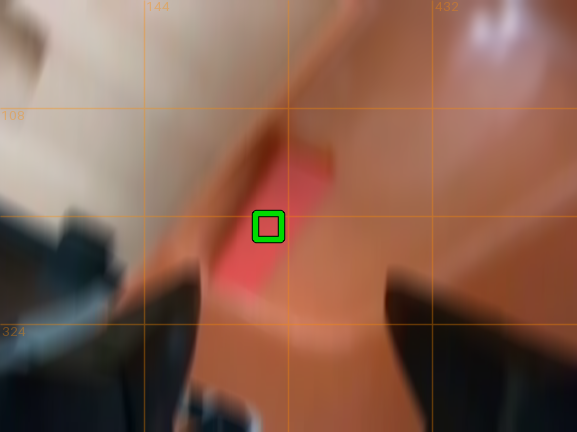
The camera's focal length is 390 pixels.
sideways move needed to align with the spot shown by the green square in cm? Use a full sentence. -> Centering the tool tip on the spot shown by the green square calls for a sideways translation of 0.6 cm to the left.
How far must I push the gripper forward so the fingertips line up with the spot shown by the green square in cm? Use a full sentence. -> The axial distance from the jaws to the spot shown by the green square is 5.2 cm.
